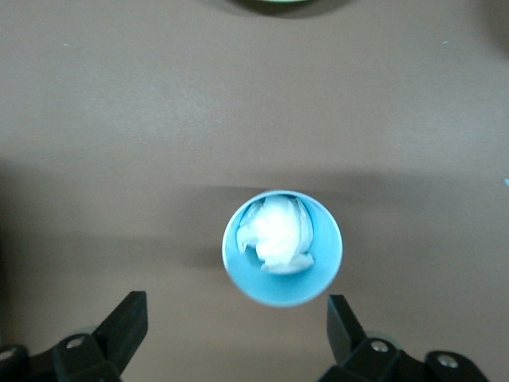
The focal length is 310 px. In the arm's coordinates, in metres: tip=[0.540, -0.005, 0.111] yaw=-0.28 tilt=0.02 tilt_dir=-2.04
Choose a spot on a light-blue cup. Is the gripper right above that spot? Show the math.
Light-blue cup: at (271, 290)
Where the gripper would land: (242, 275)
Error right in the picture ~ 0.020 m
Error up in the picture ~ -0.011 m
Picture right, in the arm's axes = (cos(yaw), sin(yaw)) = (cos(-0.28), sin(-0.28)) = (0.961, -0.276)
Picture up, in the arm's axes = (-sin(yaw), cos(yaw)) = (0.276, 0.961)
Move = error right * picture right + error up * picture up = 0.020 * (0.961, -0.276) + (-0.011) * (0.276, 0.961) = (0.016, -0.016) m
Target = tip + move = (0.540, -0.005) + (0.016, -0.016) = (0.556, -0.021) m
Distance to move = sqrt(0.016**2 + (-0.016)**2) = 0.023 m
Lined up (within 0.02 m)? 0.023 >= 0.02, so no
